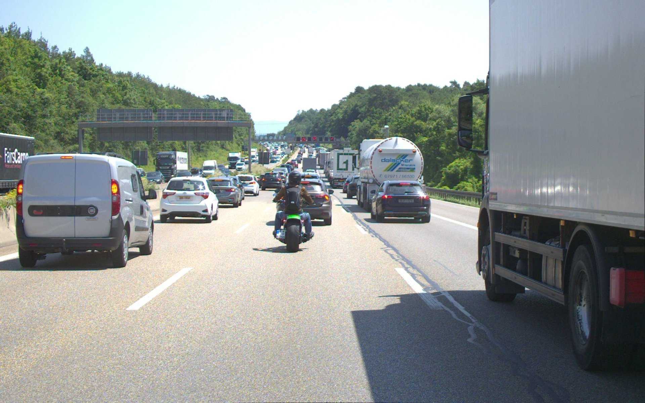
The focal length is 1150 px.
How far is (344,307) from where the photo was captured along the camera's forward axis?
44.4 feet

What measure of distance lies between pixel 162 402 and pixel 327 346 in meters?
2.80

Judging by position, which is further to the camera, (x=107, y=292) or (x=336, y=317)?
(x=107, y=292)

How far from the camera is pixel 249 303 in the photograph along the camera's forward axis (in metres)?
13.7

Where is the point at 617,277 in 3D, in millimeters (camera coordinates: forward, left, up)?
(8291, -2139, -570)

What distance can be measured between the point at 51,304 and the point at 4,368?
4.44 meters

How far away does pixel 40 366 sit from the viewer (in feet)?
30.1

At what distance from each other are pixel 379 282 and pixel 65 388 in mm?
8840

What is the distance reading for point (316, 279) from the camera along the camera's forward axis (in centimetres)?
1696

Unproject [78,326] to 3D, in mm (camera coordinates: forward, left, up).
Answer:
(11618, 2444, -1297)

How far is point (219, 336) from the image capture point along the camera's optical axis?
10906mm

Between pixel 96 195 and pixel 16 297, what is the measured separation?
3957mm

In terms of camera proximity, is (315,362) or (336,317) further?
(336,317)

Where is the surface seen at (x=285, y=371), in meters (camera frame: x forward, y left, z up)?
(8.99, 0.27, -1.35)

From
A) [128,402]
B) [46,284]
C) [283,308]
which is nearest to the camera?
[128,402]

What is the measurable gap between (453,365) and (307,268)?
31.9 feet

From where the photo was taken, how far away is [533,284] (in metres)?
11.7

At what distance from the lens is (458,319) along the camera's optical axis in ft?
40.9

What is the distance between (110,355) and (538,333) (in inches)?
167

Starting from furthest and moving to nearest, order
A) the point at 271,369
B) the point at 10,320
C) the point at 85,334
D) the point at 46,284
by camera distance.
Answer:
the point at 46,284 → the point at 10,320 → the point at 85,334 → the point at 271,369

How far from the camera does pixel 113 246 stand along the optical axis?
18129mm

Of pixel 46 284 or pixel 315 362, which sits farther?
pixel 46 284

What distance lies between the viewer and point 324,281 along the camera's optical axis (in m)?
16.7
